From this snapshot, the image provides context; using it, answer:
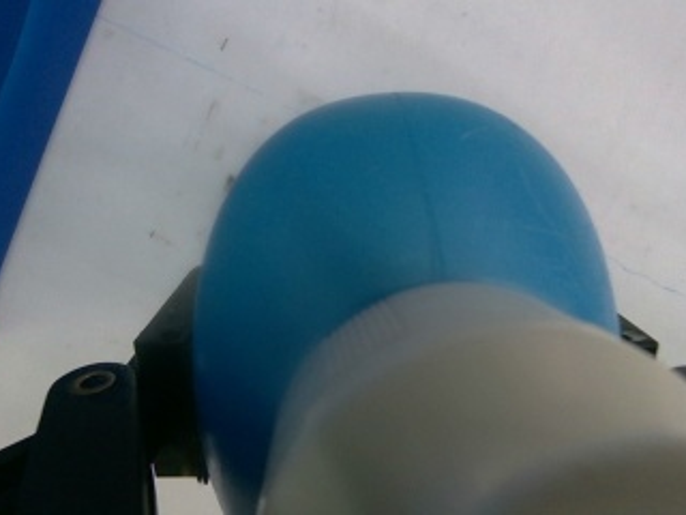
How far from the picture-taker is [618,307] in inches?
9.20

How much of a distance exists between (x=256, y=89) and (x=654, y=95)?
0.181 meters

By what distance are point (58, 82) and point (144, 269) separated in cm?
8.4

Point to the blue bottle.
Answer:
(408, 215)

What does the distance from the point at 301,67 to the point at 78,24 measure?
0.292ft

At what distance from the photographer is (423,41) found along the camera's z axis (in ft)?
0.666

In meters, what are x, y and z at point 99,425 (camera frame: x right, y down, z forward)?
(-0.038, 0.026, 0.070)

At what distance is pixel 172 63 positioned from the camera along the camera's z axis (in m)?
0.195

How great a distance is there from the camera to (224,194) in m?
0.207

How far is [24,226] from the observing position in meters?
0.200

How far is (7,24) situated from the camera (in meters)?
0.140

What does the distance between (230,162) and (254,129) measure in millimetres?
18

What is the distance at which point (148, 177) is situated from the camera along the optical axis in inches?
7.97

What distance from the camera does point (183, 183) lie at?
0.670 feet

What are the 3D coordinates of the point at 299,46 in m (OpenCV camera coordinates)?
(-0.019, -0.091, 0.199)

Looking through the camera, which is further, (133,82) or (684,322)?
(684,322)
